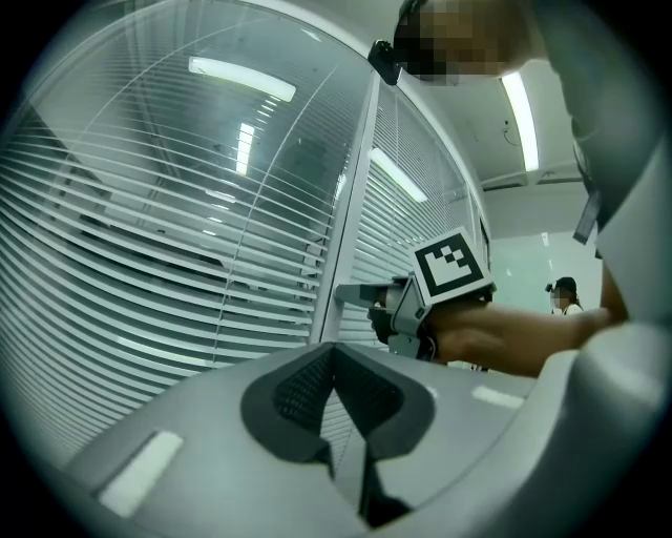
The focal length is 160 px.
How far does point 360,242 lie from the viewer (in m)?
0.344

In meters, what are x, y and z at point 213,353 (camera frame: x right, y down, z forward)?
(-0.179, 0.125, 0.180)

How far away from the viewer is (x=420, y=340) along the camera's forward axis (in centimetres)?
14.6

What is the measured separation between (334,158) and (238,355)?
0.426 metres

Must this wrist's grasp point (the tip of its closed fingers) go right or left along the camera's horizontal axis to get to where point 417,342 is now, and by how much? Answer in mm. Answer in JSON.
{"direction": "right", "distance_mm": 77}

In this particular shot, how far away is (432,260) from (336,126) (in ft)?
1.345

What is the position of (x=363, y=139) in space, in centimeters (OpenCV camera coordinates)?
(7.0, -33.3, 34.1)

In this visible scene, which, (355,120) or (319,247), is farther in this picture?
(355,120)

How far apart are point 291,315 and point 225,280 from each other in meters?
0.119

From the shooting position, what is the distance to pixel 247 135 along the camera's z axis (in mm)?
213

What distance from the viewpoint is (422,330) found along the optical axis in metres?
0.146

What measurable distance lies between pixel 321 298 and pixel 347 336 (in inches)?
4.30

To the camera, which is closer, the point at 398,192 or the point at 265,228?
the point at 265,228

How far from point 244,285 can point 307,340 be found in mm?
143

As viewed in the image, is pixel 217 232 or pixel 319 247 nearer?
pixel 217 232

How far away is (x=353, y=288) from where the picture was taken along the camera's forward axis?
21.8 centimetres

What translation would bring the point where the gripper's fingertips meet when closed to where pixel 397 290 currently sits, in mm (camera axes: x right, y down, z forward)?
(62, -27, 64)

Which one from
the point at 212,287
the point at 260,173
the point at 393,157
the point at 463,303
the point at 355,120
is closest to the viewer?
the point at 463,303

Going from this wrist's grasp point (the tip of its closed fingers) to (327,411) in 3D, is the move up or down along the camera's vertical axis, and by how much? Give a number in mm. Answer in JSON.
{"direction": "down", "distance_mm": 253}

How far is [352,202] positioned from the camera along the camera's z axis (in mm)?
305

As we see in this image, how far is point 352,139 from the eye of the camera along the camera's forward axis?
1.155 ft

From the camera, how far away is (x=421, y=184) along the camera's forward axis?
1.823ft

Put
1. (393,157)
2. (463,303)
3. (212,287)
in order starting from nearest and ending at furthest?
(463,303) < (212,287) < (393,157)

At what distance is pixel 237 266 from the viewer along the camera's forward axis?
0.214 meters

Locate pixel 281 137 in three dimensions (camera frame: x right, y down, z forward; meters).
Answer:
(-0.108, -0.258, 0.251)

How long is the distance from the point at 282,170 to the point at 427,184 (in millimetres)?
636

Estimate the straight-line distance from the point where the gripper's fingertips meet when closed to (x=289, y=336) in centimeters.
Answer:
18.1
